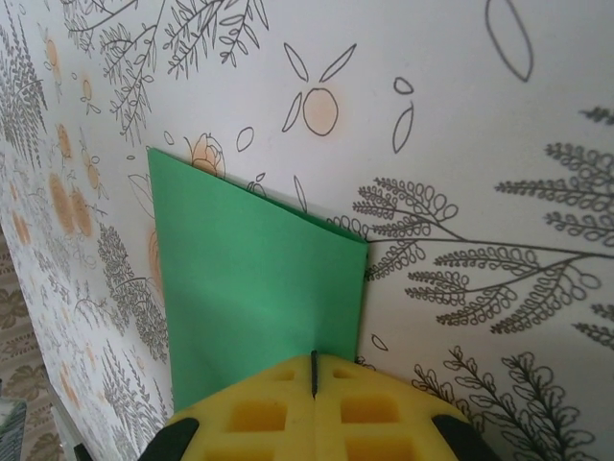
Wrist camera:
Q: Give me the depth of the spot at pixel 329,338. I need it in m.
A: Maybe 0.087m.
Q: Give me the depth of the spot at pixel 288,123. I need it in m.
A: Maybe 0.081m.
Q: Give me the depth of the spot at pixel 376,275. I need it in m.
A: Maybe 0.075m.
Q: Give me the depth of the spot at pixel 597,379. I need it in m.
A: Maybe 0.052m.
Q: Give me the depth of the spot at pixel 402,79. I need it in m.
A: Maybe 0.060m.
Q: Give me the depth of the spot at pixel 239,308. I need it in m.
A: Maybe 0.111m.
